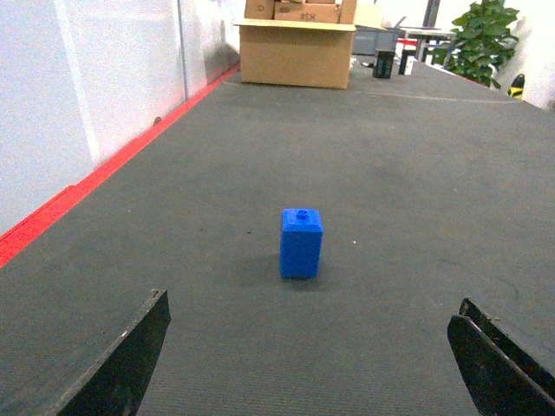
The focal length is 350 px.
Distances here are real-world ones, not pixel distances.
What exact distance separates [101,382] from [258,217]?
470 millimetres

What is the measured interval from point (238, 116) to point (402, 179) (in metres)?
0.557

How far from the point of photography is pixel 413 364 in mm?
324

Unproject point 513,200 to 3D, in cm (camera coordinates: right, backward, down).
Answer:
(42.9, -63.4, -3.0)

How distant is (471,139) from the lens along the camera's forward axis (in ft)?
3.133

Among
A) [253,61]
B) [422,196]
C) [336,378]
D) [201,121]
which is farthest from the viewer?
[253,61]

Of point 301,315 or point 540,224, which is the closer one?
point 301,315

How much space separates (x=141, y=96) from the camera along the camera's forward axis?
0.889 m

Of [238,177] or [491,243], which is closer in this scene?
[491,243]

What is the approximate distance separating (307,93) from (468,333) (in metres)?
1.398

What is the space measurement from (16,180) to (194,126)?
497 mm

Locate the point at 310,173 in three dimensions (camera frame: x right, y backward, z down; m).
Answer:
(0.053, -0.694, -0.086)

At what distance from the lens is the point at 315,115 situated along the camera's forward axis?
42.71 inches

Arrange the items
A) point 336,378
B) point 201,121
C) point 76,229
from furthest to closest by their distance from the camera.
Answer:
point 201,121
point 76,229
point 336,378

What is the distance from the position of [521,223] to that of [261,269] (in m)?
0.443

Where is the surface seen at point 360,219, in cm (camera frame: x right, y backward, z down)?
(12.1, -54.5, 0.5)

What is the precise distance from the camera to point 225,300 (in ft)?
1.262

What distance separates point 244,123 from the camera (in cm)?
97.5

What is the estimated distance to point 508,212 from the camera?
588 mm

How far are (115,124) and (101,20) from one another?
20.9 cm

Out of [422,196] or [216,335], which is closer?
[216,335]

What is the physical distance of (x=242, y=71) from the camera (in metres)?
1.471

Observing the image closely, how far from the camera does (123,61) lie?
79.2cm
